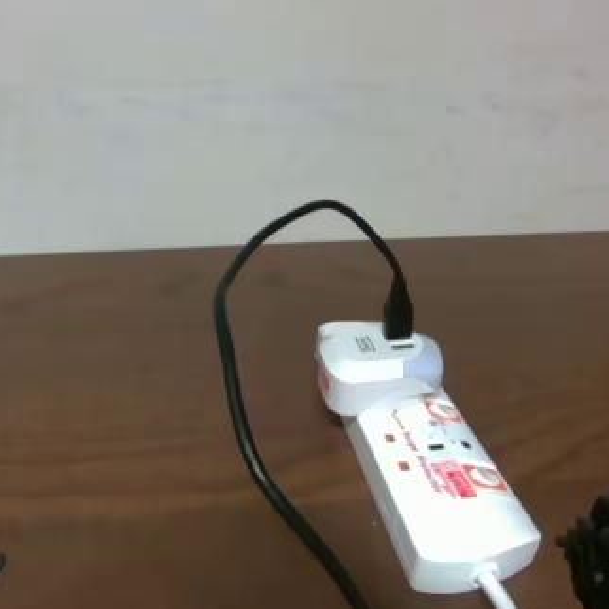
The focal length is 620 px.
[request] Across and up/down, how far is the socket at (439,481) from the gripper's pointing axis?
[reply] 8.6 cm right, 11.6 cm down
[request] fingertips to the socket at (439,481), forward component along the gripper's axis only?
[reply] around 17.1 cm
